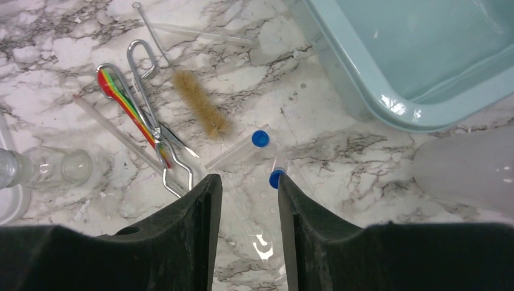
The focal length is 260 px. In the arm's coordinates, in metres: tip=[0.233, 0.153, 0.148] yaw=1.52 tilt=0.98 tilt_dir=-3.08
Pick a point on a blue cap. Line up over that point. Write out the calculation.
Blue cap: pixel (259, 136)
Where the gripper would land: (275, 177)
Offset right in the picture ≈ -0.003 m
Offset up in the picture ≈ 0.032 m
Picture right, in the arm's axes = (cos(yaw), sin(yaw)) = (cos(1.52), sin(1.52)) = (0.051, 0.999)
Picture up, in the arm's axes = (-sin(yaw), cos(yaw)) = (-0.999, 0.051)
Move = offset right × picture right + offset up × picture up = -0.003 × (0.051, 0.999) + 0.032 × (-0.999, 0.051) = (-0.032, -0.001) m
Goal = tip + move = (0.233, 0.153) + (-0.032, -0.001) = (0.201, 0.152) m
Length of the move = √((-0.032)² + (-0.001)²) = 0.032 m
Lined up to begin with (within 0.02 m)? 0.032 ≥ 0.02, so no
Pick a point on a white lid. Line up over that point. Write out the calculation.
White lid: pixel (15, 196)
Where the gripper would land: (275, 177)
Offset right in the picture ≈ -0.315 m
Offset up in the picture ≈ -0.022 m
Picture right, in the arm's axes = (cos(yaw), sin(yaw)) = (cos(1.52), sin(1.52)) = (0.051, 0.999)
Picture up, in the arm's axes = (-sin(yaw), cos(yaw)) = (-0.999, 0.051)
Move = offset right × picture right + offset up × picture up = -0.315 × (0.051, 0.999) + (-0.022) × (-0.999, 0.051) = (0.006, -0.316) m
Goal = tip + move = (0.233, 0.153) + (0.006, -0.316) = (0.239, -0.163) m
Length of the move = √(0.006² + (-0.316)²) = 0.316 m
Lined up to begin with (within 0.02 m)? 0.316 ≥ 0.02, so no
